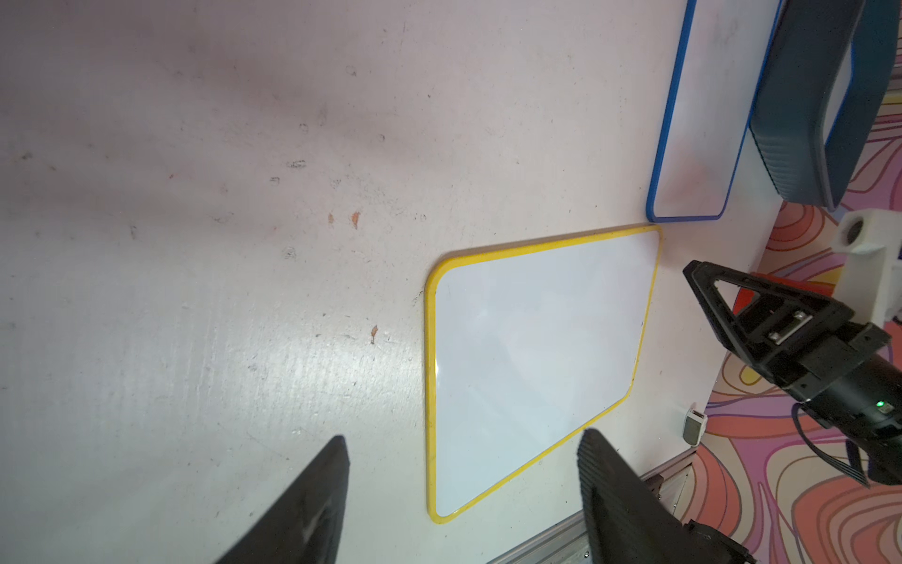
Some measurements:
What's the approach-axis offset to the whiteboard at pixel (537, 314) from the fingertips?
0.163 meters
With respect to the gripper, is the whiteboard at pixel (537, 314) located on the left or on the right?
Right
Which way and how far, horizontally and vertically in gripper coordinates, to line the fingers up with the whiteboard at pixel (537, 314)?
Right by 0.071 meters, then down by 0.059 meters
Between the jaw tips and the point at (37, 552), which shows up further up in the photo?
The jaw tips
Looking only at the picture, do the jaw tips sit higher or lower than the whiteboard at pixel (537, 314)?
Lower
